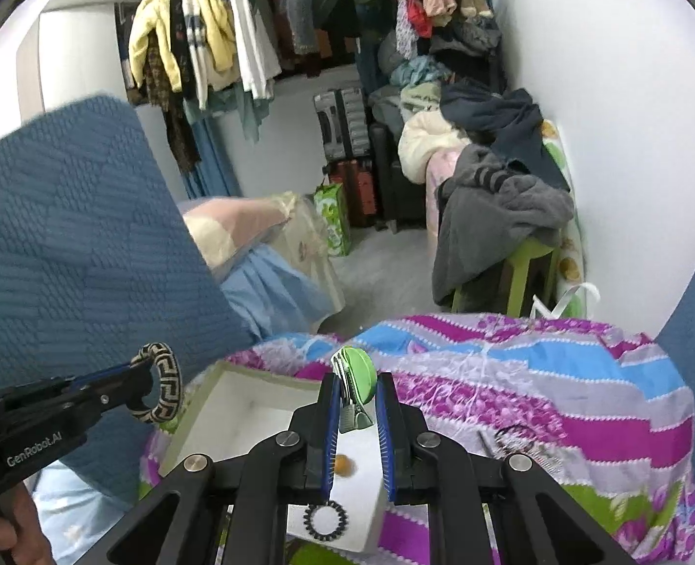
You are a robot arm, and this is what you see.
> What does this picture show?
A black robot gripper holds a small green and silver object above a white box on a colourful striped bed, in a cluttered room with clothes hanging and piled up behind.
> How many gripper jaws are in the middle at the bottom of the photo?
Two jaws
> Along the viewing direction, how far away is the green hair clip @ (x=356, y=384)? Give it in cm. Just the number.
11.4
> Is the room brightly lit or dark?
Brightly lit
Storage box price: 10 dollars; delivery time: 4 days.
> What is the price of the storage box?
10 dollars
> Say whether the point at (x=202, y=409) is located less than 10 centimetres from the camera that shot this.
No.
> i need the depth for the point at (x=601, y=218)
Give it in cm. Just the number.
59.1
